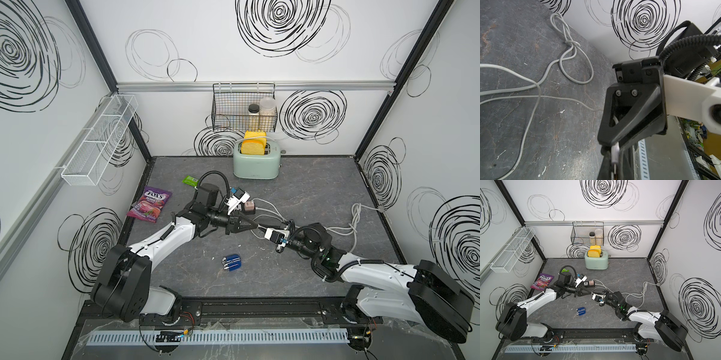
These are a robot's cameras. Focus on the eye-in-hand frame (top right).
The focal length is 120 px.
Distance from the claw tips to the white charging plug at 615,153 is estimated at 6 millimetres.
